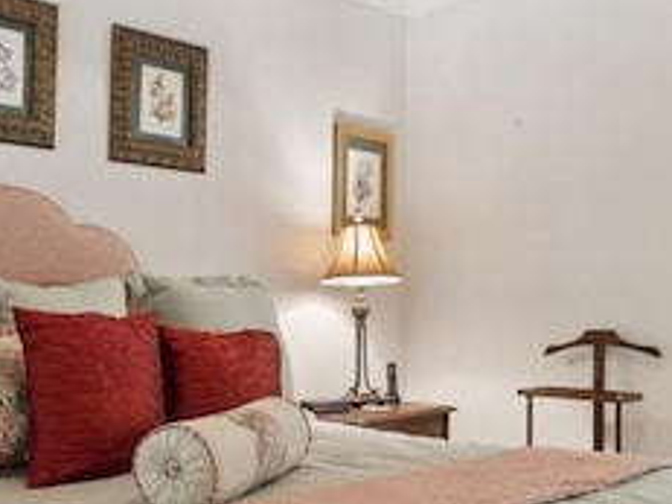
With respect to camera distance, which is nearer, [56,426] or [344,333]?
[56,426]

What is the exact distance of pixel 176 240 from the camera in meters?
3.53

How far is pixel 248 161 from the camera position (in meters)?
3.87

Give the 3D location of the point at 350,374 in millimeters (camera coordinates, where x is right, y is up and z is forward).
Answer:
(60, -593, 4320)

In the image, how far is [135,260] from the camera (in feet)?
10.9

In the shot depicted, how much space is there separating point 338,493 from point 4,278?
5.22 ft

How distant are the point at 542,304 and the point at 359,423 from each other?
122 cm

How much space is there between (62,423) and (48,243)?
3.90 feet

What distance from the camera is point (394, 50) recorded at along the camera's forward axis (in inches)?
183

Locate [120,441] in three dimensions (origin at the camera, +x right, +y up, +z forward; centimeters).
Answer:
(-50, -44, 202)

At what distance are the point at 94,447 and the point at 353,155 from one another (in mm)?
2610

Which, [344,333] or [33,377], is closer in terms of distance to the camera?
[33,377]

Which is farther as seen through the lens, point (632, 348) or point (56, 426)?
point (632, 348)

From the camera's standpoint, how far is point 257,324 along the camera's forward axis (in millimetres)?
2963

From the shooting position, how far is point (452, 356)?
4.47 m

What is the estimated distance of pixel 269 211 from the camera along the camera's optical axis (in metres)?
3.94

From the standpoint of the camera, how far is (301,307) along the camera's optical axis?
4075mm

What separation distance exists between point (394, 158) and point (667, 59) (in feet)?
4.32

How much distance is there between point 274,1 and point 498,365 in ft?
6.34

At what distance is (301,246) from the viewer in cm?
408

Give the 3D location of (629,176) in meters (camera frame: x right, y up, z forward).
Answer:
(1.23, 0.30, 3.99)
